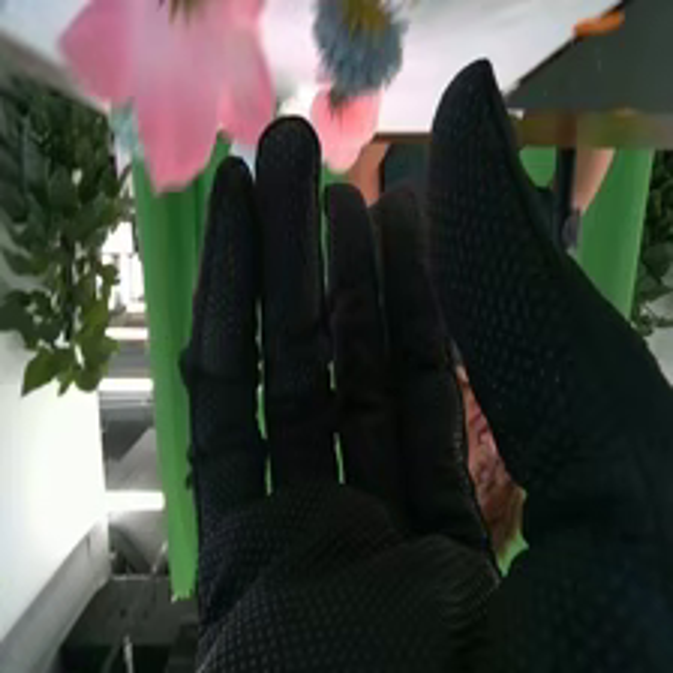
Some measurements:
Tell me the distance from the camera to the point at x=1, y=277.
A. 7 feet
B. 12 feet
A
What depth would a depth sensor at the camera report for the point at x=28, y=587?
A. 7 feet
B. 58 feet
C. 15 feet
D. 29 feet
A
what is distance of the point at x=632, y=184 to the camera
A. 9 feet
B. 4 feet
B
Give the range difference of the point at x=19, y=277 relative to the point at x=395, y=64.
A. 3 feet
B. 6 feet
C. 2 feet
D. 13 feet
B
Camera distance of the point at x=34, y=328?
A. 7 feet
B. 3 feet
A
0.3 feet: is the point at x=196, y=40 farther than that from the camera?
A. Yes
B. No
A
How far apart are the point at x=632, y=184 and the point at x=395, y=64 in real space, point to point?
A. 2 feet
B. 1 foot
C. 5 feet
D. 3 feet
C
